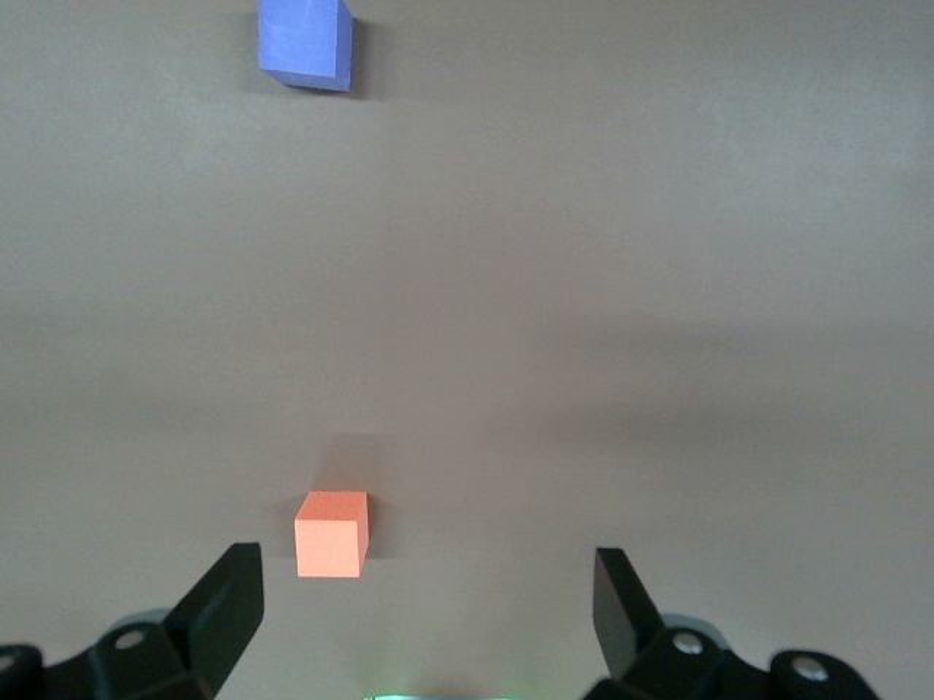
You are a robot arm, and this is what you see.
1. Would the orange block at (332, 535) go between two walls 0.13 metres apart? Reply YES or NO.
YES
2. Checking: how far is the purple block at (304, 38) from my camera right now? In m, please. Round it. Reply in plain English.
Relative to the camera, the purple block at (304, 38) sits at a depth of 0.43 metres.
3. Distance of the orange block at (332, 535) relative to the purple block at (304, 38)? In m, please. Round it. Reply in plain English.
The straight-line distance between the purple block at (304, 38) and the orange block at (332, 535) is 0.43 metres.
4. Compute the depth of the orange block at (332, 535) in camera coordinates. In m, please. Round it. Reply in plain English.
The estimated depth of the orange block at (332, 535) from the camera is 0.54 metres.
